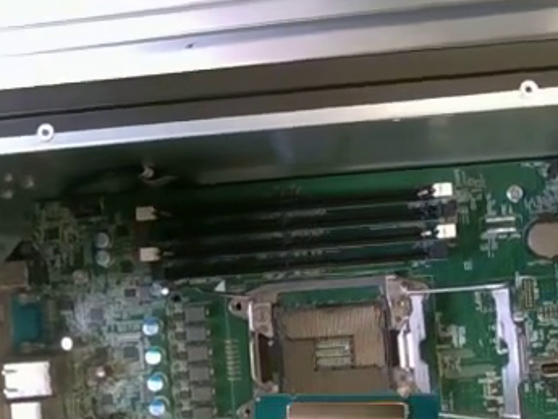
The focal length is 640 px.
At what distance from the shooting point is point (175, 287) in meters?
0.331

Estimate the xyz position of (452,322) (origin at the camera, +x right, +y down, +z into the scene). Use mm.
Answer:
(89, 58, 320)

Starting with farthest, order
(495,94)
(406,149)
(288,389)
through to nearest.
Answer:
1. (288,389)
2. (406,149)
3. (495,94)

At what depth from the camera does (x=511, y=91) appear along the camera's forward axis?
181mm

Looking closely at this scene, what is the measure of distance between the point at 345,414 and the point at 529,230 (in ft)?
0.696

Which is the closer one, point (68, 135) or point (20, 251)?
point (68, 135)

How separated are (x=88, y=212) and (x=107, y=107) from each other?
0.539ft

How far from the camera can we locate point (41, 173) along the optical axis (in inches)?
10.72

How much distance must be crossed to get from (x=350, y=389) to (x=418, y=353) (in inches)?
1.52

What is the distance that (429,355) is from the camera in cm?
31.9

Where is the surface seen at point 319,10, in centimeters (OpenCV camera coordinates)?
(2.3, -10.9, 36.6)

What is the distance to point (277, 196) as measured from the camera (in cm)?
33.2

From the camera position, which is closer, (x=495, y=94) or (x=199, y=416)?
(x=495, y=94)

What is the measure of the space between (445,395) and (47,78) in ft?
0.923

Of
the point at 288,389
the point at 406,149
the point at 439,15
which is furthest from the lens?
the point at 439,15

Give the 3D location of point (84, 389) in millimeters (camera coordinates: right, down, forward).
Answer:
(-102, 94, 328)

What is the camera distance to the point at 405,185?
0.328m

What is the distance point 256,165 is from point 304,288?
0.067m

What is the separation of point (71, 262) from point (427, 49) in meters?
0.227

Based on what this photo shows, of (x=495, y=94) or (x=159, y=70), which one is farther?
(x=159, y=70)

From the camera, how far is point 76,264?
0.335 m

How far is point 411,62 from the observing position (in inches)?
7.13

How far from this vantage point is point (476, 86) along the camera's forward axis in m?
0.181
